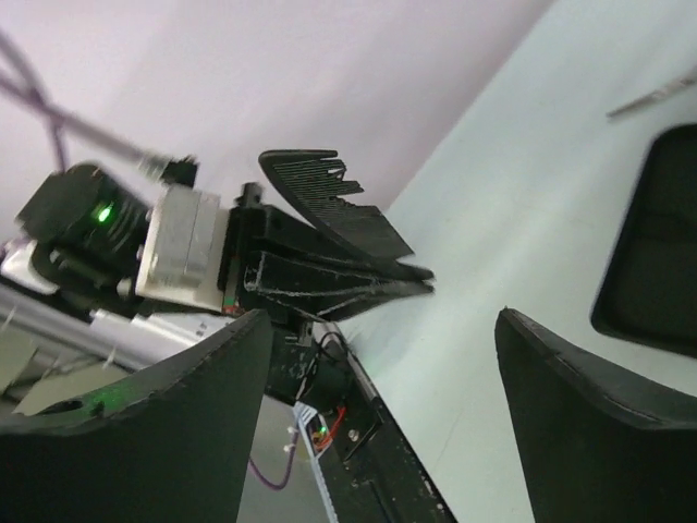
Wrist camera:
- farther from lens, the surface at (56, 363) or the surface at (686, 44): The surface at (56, 363)
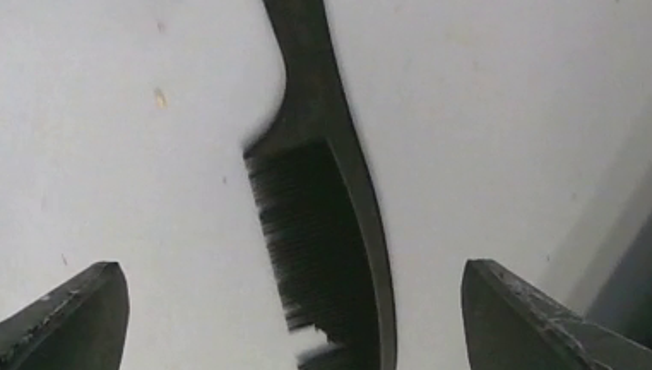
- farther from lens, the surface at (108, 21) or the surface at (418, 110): The surface at (418, 110)
